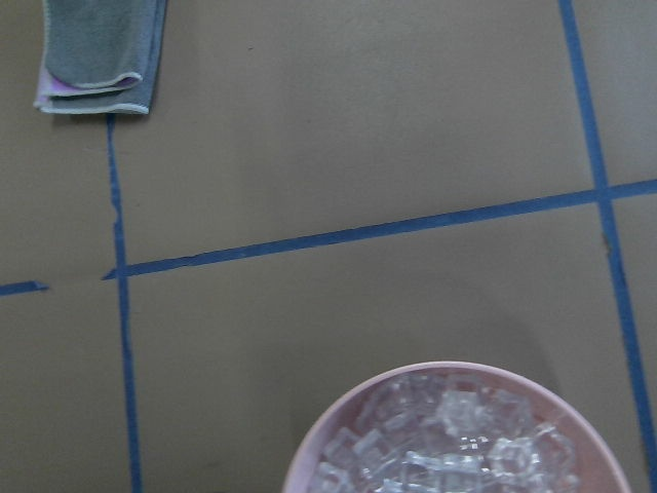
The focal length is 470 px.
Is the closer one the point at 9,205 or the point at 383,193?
the point at 383,193

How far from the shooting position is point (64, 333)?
0.427m

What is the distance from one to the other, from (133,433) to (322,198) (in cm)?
25.9

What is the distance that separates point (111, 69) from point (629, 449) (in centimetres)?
52.3

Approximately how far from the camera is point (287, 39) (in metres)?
0.417

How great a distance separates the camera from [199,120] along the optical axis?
1.390 feet

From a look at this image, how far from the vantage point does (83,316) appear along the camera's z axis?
1.395 feet

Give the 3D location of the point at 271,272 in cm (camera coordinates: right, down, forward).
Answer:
(-4.9, 2.3, 40.1)

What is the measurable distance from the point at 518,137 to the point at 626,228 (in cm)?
10.6

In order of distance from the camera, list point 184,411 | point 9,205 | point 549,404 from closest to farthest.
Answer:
point 549,404, point 184,411, point 9,205

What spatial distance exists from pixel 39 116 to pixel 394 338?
0.390 meters

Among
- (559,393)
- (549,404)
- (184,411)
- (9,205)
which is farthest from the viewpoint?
(9,205)

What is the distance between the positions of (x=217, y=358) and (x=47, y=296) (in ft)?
0.567

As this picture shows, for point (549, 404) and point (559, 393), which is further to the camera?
point (559, 393)

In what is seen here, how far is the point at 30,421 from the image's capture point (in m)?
0.425

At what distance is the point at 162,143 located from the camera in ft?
1.403

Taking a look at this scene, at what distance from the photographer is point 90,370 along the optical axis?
41.9 cm

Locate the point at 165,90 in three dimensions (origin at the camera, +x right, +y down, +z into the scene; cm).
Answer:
(-14.9, -14.0, 43.2)

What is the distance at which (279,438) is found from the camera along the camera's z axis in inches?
15.20

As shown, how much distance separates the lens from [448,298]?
0.375 metres

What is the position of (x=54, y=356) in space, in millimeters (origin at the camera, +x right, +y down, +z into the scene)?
(-247, 101, 426)

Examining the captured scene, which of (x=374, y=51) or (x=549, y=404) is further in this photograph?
(x=374, y=51)

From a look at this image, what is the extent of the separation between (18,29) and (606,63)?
53.6 cm
